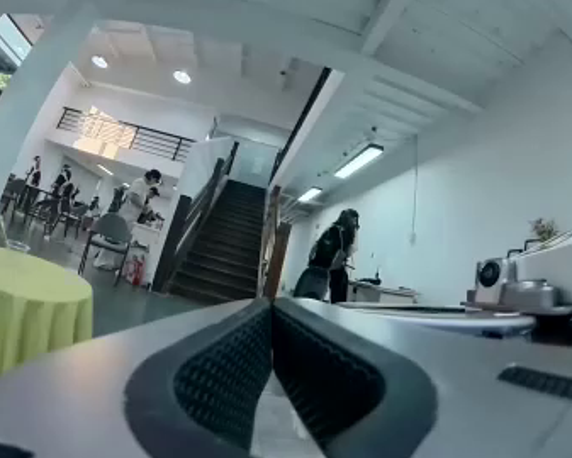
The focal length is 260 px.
1. What's the camera's distance to the point at <374, 33>? A rough figure will do. Tell me briefly.
Somewhere near 1.4 m.
2. How far from the camera would you say the point at <275, 7> is? A rough figure will do. Tell me briefly.
Approximately 1.5 m.
3. Find the distance between the point at <391, 194> and the camera. A rough figure will do. Tell me briefly.
The depth is 3.2 m.
4. What is the depth value of the point at <328, 172>? A rough figure will do. Tell me briefly.
The point at <328, 172> sits about 4.6 m away.
5. Which sits in front relative to the camera, the point at <409, 187> or the point at <323, 36>? Tell me briefly.
The point at <323, 36> is the nearer one.
6. distance from camera to the point at <340, 100>? A rough figure will do. Tell me briefly.
Estimated at 2.2 m.
7. Work out how far the point at <323, 36> is from the point at <374, 33>. A rough figure will do. Tell me briefly.
Just about 0.4 m.
